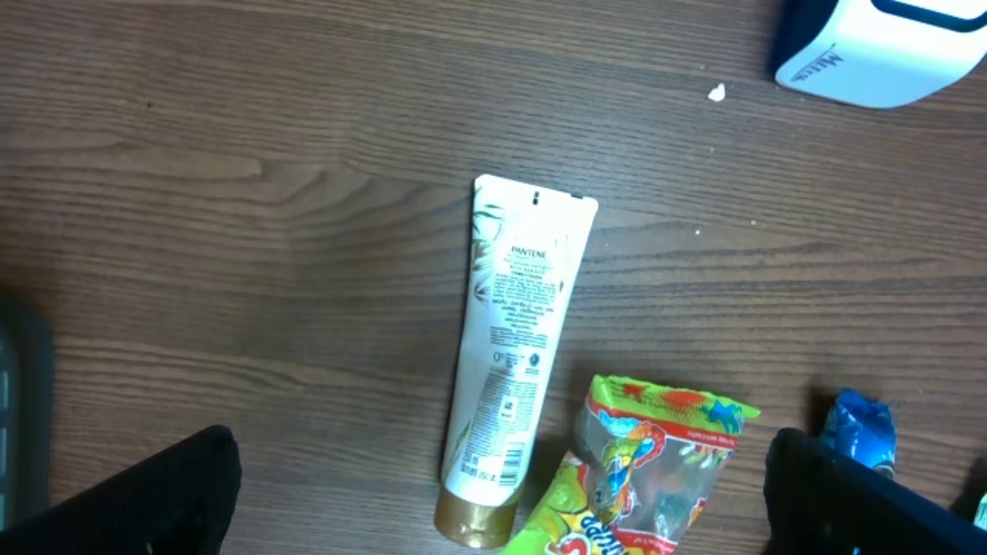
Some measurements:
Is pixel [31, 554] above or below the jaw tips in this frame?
below
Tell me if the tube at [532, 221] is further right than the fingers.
yep
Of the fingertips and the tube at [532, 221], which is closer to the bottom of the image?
the fingertips
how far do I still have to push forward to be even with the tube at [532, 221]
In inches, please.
8.6in
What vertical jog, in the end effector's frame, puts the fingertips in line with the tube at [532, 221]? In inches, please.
1.2in down
